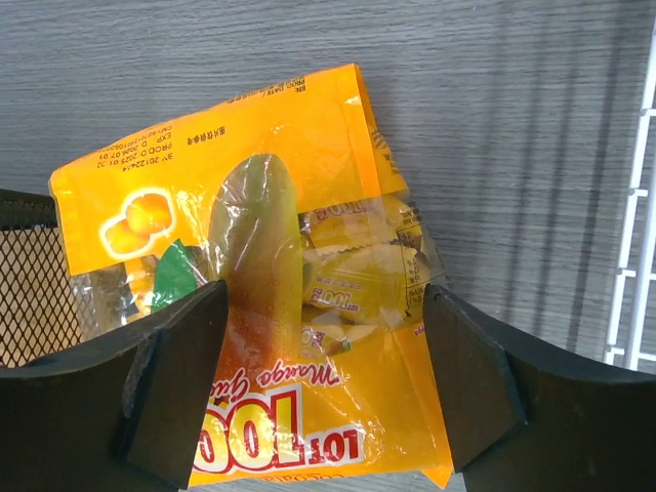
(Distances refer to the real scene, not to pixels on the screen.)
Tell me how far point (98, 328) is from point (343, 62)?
163mm

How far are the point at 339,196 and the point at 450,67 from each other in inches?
3.88

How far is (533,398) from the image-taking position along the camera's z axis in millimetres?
69

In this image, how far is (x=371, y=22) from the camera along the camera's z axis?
0.195 meters

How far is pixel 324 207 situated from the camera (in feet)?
0.445

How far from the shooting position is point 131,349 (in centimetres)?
8.2

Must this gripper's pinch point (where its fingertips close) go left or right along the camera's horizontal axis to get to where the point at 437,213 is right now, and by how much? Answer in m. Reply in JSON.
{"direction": "right", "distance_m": 0.053}

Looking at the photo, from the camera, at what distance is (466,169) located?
0.600 ft

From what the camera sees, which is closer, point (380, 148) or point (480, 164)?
point (380, 148)

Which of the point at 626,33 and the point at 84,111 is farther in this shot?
the point at 84,111

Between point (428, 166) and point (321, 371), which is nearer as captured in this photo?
point (321, 371)

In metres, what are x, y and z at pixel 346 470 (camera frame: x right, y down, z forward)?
(0.006, 0.080, 0.141)

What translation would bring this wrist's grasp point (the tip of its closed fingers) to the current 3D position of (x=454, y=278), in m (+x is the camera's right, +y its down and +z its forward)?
(0.060, -0.003, 0.035)

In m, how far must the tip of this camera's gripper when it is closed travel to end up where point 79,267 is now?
0.094

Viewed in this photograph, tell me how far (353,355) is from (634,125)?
14.7 centimetres

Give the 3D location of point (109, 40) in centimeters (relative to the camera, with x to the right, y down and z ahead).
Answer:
(-13.3, -12.3, 23.9)

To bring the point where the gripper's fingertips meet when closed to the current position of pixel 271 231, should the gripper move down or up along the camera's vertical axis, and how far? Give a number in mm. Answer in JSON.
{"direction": "up", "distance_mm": 23}

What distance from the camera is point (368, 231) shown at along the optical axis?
0.445ft

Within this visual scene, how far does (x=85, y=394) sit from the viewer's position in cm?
6.4

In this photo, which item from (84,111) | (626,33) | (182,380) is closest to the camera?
(182,380)

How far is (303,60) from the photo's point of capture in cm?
20.5

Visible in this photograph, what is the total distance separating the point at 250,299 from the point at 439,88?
5.10 inches

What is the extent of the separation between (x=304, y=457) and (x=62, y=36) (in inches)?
11.10

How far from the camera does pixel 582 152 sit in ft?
0.556

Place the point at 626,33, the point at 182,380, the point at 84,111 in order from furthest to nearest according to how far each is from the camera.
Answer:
the point at 84,111 → the point at 626,33 → the point at 182,380

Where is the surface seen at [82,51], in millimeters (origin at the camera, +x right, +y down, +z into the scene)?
(-152, -119, 245)

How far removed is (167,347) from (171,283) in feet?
0.187
